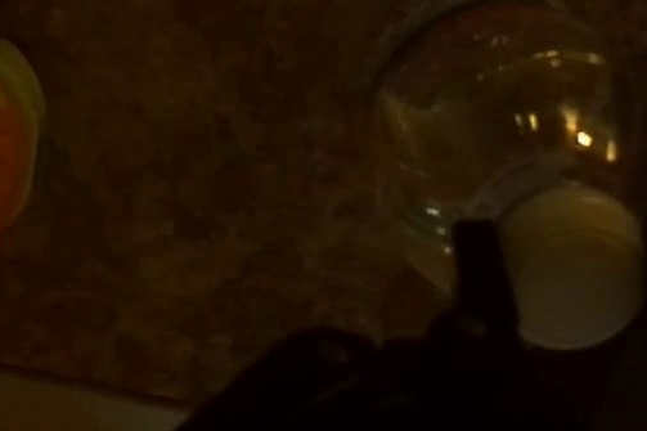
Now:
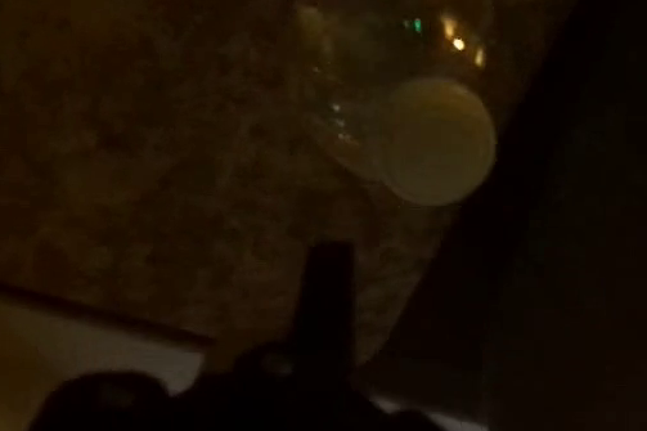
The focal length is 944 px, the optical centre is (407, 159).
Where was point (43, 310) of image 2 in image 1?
[124, 401]
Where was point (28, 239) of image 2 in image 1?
[107, 334]
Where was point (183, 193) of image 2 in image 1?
[267, 278]
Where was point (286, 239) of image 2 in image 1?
[379, 321]
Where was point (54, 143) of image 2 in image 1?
[130, 233]
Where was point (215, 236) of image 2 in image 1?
[303, 320]
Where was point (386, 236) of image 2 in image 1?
hidden
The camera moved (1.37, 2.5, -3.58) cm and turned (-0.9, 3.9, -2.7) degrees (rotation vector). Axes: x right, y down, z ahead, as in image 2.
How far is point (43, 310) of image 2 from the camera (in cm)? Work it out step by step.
Match in image 1: (124, 401)
Lens distortion: small
Corrected for the turn = (124, 401) rotated by (0.9, -3.9, 2.7) degrees = (43, 375)
Parallax in y = 375 − 310 = 65 px
Pixels from centre = 375 − 159 = 216 px
Depth = (focal length × move down − pixels from centre × move ahead) ÷ parallax = (944 × 2.5 − 216 × (-3.58)) ÷ 65 = (2360 − (-773.28)) ÷ 65 = 3133.28 ÷ 65 = 48.2 cm
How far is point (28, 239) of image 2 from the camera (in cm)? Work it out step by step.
Match in image 1: (107, 334)
Lens distortion: small
Corrected for the turn = (107, 334) rotated by (0.9, -3.9, 2.7) degrees = (28, 307)
Parallax in y = 307 − 239 = 68 px
Pixels from centre = 307 − 159 = 148 px
Depth = (focal length × move down − pixels from centre × move ahead) ÷ parallax = (944 × 2.5 − 148 × (-3.58)) ÷ 68 = (2360 − (-529.84)) ÷ 68 = 2889.84 ÷ 68 = 42.5 cm
